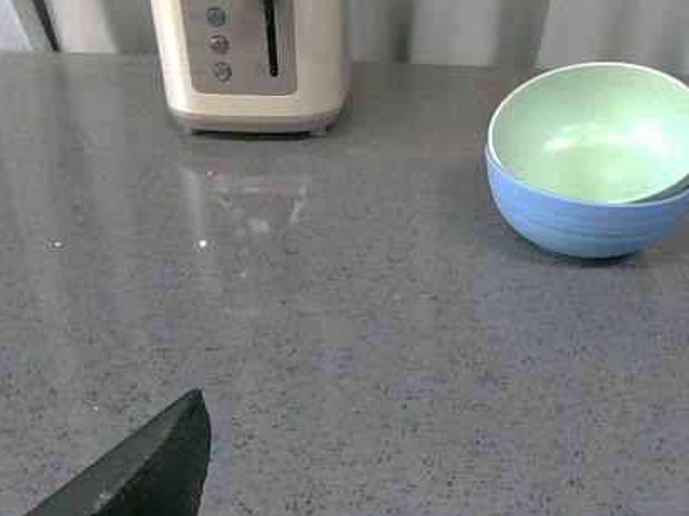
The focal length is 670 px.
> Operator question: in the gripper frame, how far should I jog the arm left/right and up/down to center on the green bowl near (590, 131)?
0.109 metres right, then 0.075 metres down
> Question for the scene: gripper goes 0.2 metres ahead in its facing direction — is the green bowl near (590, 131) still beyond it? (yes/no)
yes
